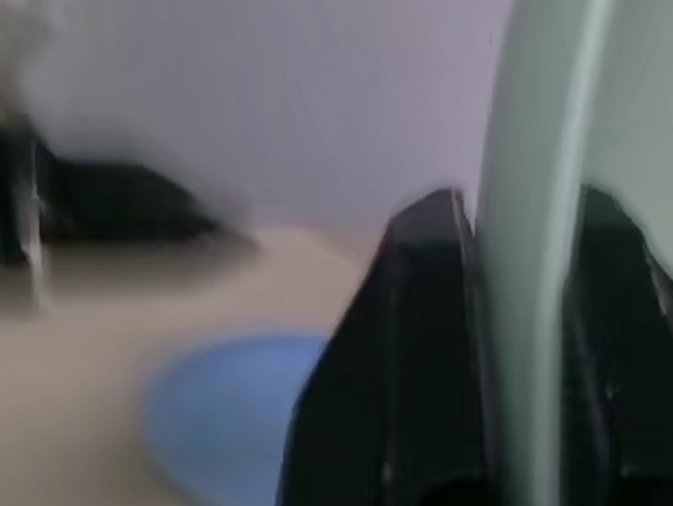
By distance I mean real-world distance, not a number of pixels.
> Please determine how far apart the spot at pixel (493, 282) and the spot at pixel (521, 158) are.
1.1 cm
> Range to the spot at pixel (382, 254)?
7.3 cm
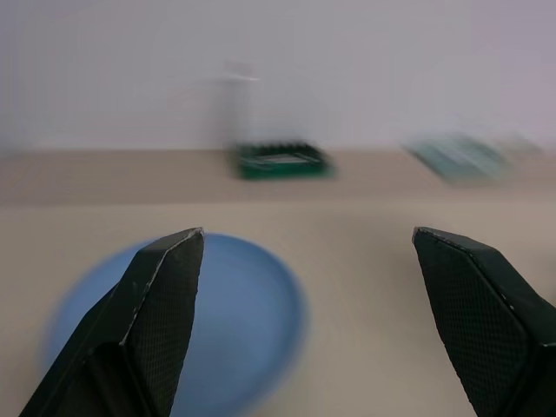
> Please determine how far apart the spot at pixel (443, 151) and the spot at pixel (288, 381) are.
56.4 cm
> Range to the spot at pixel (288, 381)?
23.8 cm
